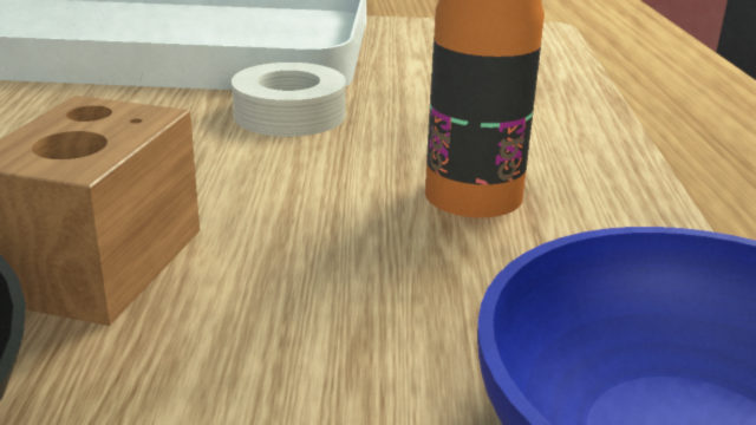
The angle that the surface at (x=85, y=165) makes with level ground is 0°.
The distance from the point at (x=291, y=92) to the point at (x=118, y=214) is 6.5 inches.
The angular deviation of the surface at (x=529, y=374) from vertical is 49°.
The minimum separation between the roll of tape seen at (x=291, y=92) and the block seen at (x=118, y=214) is 3.9 inches.
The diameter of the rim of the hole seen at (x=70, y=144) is 0.9 inches.
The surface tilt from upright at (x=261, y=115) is 0°.
